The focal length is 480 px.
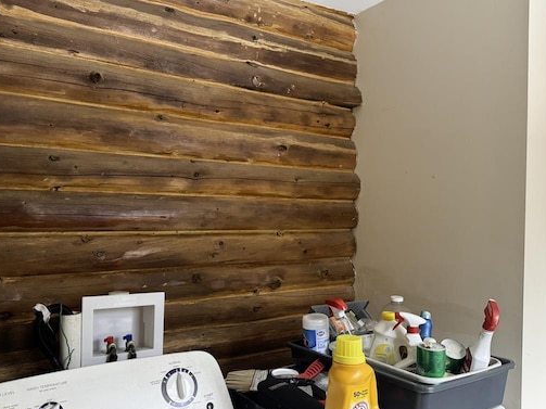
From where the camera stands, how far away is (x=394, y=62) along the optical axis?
198 cm

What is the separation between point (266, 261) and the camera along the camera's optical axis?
6.16 ft

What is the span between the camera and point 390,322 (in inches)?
55.2

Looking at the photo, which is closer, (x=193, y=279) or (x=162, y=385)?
(x=162, y=385)

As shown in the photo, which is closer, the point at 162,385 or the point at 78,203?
the point at 162,385

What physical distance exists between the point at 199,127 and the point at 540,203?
3.87 ft

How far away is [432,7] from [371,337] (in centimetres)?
125

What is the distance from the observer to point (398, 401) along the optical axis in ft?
4.06

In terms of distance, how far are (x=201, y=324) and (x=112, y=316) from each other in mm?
360

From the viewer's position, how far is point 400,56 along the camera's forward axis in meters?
1.96

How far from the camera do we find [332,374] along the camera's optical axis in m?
1.09

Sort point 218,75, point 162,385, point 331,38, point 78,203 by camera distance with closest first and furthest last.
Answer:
point 162,385 → point 78,203 → point 218,75 → point 331,38

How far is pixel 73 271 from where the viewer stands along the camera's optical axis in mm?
1491

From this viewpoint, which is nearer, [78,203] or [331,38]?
[78,203]

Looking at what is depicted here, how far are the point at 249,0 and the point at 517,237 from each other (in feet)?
4.20

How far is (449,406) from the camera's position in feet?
4.06

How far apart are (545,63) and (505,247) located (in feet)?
2.05

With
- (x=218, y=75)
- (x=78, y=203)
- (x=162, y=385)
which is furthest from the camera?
(x=218, y=75)

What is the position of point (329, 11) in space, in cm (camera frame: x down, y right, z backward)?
(-82, 24, -209)

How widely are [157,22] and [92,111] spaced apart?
1.26 ft

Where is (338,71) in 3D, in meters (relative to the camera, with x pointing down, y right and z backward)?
(-0.57, 0.28, -2.10)

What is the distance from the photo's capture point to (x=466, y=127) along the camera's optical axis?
1.71m

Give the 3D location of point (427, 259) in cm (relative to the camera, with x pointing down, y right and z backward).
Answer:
(21, 59, -181)
